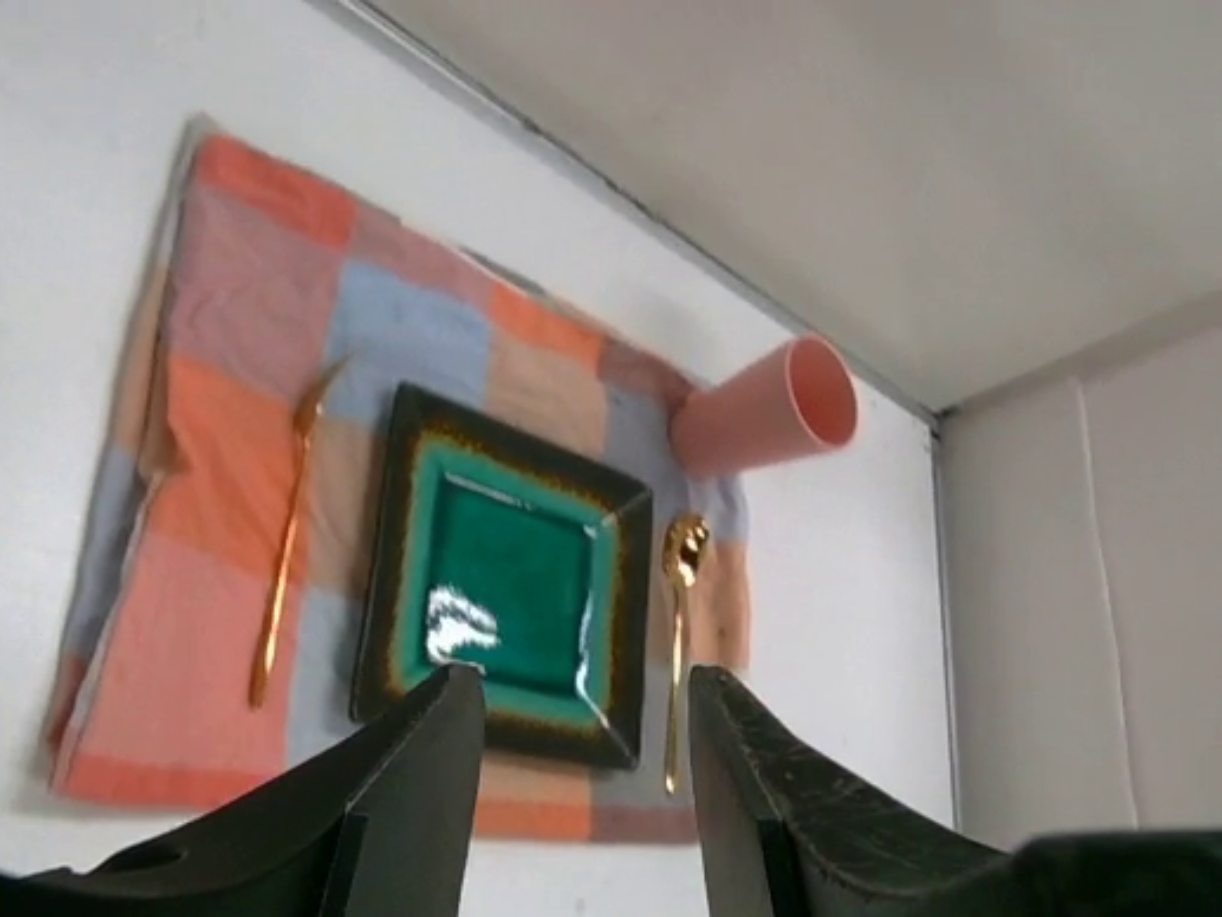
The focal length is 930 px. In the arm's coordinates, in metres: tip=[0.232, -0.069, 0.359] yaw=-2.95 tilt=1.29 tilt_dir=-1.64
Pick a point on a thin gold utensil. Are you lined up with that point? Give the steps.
Thin gold utensil: pixel (308, 412)
Where the gripper would land if lowered vertically: (73, 796)
Offset right in the image ≈ 0.085 m
Offset up in the image ≈ 0.212 m
Image right, in the arm's axes = (cos(yaw), sin(yaw)) = (cos(-2.95), sin(-2.95)) = (-0.982, -0.190)
Image up, in the arm's axes = (-sin(yaw), cos(yaw)) = (0.190, -0.982)
Move = offset right × image right + offset up × image up = 0.085 × (-0.982, -0.190) + 0.212 × (0.190, -0.982) = (-0.043, -0.224) m
New position = tip + move = (0.232, -0.069) + (-0.043, -0.224) = (0.189, -0.293) m
Length of the move = √((-0.043)² + (-0.224)²) = 0.228 m
Lined up (within 0.02 m)? 0.228 ≥ 0.02, so no
